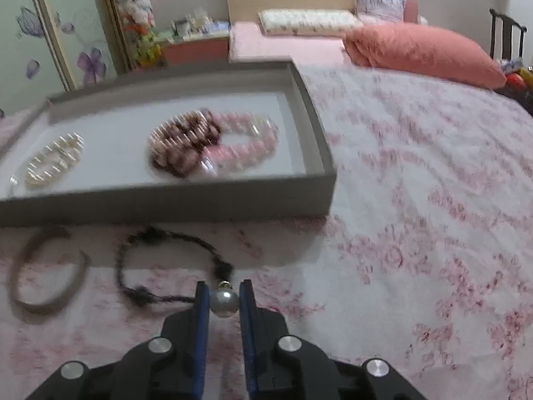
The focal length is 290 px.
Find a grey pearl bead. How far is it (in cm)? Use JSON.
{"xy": [224, 302], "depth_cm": 11.9}
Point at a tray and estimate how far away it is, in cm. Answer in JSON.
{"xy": [112, 154], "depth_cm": 24.8}
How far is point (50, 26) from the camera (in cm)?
107.4
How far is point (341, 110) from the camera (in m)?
0.26
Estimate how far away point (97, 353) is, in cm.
12.9
